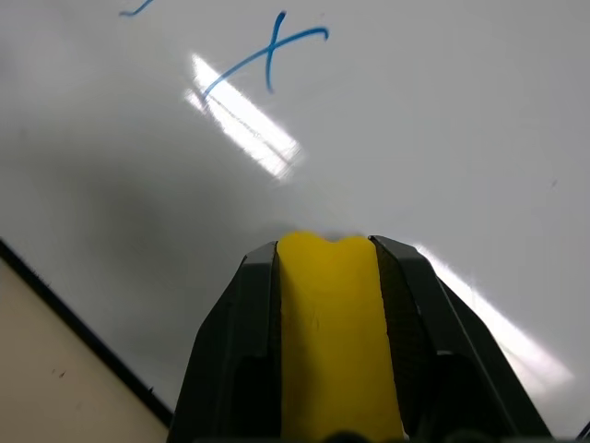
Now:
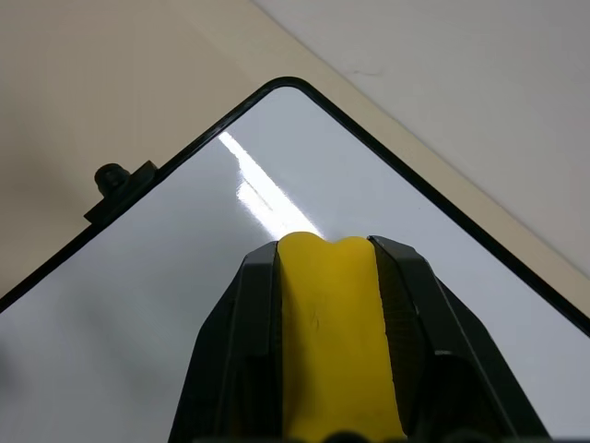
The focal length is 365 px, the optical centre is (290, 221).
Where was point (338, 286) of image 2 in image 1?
moved
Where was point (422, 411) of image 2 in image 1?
on the gripper
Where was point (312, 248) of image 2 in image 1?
moved
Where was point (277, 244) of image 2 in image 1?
on the gripper
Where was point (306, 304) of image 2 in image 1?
moved
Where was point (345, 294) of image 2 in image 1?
moved
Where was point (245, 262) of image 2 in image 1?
on the gripper
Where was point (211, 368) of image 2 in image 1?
on the gripper
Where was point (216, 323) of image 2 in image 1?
on the gripper
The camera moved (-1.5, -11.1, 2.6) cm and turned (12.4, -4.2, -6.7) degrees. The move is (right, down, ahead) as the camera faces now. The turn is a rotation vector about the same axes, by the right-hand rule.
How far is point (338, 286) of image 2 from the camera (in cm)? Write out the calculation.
Match in image 1: it moved, so can't triangulate
Depth ≈ 9.1 cm
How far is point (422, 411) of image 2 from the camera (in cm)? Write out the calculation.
Match in image 1: it moves with the camera, so can't triangulate
Depth ≈ 6.9 cm
